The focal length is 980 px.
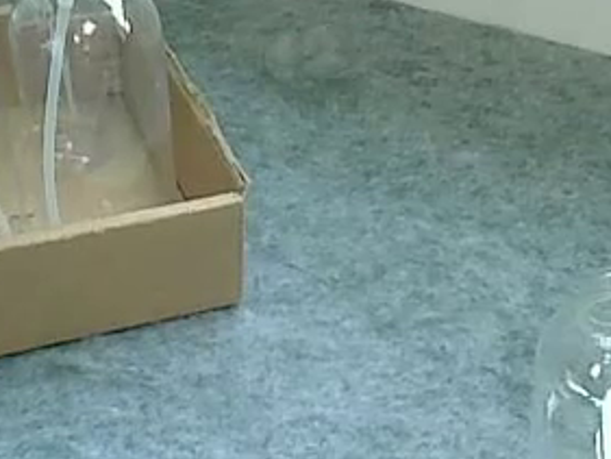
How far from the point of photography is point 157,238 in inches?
10.76

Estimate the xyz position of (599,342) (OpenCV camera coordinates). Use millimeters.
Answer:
(87, 34, 292)

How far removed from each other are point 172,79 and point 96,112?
0.07m

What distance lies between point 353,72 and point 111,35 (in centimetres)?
17.8

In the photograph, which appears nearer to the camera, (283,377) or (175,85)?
(283,377)

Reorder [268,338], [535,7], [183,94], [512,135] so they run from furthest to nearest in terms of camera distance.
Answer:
[535,7], [512,135], [183,94], [268,338]

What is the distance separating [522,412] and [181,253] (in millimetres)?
106

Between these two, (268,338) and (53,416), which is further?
(268,338)

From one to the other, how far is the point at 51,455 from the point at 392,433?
0.09 metres

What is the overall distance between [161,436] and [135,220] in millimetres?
59

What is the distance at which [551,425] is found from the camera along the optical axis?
265 mm

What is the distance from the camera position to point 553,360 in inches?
11.25

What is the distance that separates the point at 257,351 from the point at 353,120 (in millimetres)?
137

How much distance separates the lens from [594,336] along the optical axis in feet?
0.97

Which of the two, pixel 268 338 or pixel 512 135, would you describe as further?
pixel 512 135

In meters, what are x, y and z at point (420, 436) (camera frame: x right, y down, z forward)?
(0.031, 0.056, 0.261)

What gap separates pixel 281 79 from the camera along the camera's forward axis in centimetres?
42.1

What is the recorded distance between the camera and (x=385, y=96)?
411 mm

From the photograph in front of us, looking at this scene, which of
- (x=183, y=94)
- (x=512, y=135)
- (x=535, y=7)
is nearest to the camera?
(x=183, y=94)

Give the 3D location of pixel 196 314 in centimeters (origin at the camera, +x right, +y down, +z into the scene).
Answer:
(-3.3, 2.6, 29.9)

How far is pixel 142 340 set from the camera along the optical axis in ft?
0.95

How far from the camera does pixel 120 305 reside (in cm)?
28.3

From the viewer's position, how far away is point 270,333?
0.29 meters
